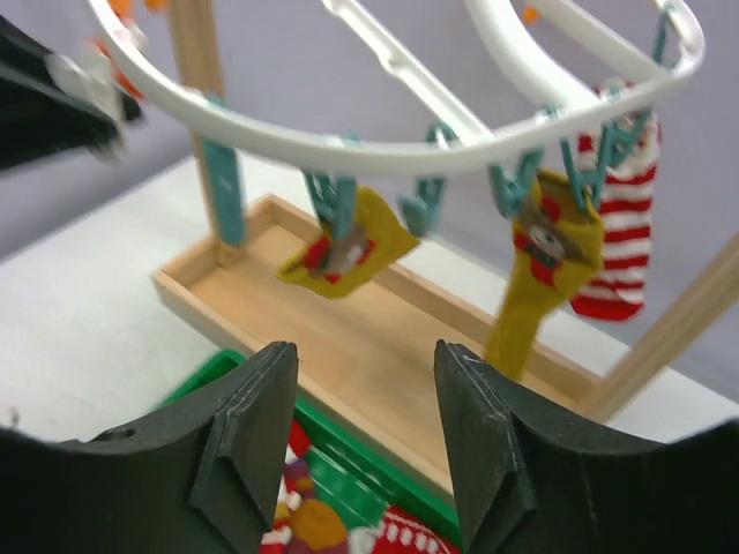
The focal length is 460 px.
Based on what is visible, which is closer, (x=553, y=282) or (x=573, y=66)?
(x=553, y=282)

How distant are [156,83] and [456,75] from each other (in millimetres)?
517

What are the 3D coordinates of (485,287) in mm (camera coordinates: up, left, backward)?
(-20, -188, -721)

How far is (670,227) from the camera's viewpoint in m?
0.572

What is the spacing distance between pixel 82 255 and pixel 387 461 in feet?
1.840

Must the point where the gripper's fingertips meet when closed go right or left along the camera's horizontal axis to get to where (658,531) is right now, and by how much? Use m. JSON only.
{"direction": "right", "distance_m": 0.028}

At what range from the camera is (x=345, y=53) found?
710 mm

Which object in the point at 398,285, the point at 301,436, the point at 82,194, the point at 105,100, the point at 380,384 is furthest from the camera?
the point at 82,194

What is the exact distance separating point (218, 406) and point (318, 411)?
1.525 ft

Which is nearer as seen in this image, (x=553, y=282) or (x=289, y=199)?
(x=553, y=282)

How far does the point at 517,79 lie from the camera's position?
9.77 inches

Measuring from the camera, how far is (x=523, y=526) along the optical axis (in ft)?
0.221

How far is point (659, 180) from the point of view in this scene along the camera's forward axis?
0.548 metres

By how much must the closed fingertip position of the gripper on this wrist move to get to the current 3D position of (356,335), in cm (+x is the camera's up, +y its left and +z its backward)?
(-6.5, 1.2, -48.6)

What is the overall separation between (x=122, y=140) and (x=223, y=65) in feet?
2.504

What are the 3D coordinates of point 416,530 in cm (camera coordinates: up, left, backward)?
(-24.9, -4.8, -44.1)

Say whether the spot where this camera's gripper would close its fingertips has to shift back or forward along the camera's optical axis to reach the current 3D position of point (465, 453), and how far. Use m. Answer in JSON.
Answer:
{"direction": "back", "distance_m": 0.054}

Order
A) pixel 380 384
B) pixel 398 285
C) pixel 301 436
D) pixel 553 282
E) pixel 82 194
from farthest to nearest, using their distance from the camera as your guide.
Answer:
pixel 82 194
pixel 398 285
pixel 380 384
pixel 301 436
pixel 553 282

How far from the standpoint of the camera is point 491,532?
0.079m

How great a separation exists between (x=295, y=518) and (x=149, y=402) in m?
0.245

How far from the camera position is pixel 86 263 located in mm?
691

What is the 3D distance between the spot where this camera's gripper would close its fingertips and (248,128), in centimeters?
9.9

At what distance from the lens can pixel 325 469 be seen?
50.9 cm

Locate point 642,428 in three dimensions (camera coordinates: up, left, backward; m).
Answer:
(-0.200, -0.360, -0.587)

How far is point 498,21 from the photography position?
253 mm

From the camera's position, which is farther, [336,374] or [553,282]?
[336,374]

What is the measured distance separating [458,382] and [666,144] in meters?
0.561
